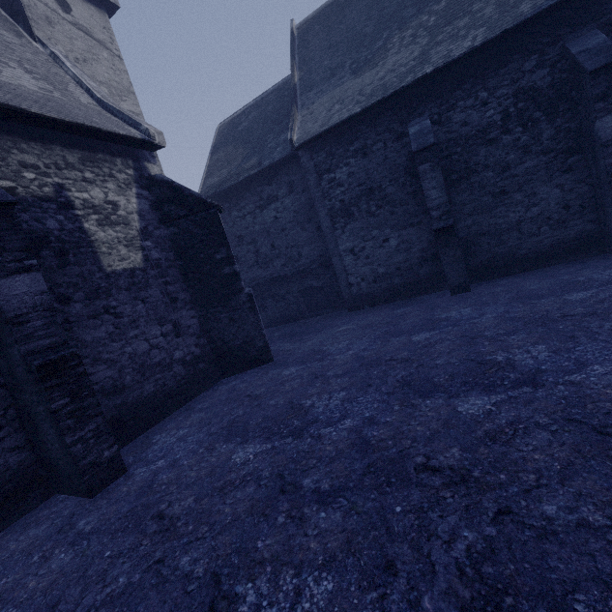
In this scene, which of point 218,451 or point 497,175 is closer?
point 218,451

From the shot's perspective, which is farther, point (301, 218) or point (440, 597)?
point (301, 218)

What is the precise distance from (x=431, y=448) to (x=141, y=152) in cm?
980

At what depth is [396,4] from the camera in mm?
11575

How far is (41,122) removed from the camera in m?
6.30

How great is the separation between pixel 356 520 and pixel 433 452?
3.79ft

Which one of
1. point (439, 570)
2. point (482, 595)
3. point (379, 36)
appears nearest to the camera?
point (482, 595)

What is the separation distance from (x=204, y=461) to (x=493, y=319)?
6.48m

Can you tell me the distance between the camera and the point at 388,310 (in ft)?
36.4

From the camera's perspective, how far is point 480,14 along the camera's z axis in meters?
9.41

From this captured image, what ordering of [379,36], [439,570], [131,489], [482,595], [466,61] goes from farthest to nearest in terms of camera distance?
[379,36] → [466,61] → [131,489] → [439,570] → [482,595]

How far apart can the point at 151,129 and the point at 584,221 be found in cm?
1272

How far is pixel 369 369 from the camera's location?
6.35 m

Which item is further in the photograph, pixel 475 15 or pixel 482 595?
pixel 475 15

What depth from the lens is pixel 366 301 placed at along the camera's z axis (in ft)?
41.8

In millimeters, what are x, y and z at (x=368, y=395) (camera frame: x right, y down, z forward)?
(1066, 1526, 5250)

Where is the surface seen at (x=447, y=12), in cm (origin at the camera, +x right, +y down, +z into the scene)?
(468, -974, 1025)

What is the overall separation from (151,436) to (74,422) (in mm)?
2027

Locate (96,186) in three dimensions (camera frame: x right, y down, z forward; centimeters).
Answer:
(-492, -281, 725)

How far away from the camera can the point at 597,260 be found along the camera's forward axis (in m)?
8.79

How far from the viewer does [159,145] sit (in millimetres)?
8512

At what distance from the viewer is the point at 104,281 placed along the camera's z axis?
6934 millimetres

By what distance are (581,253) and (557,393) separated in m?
8.27
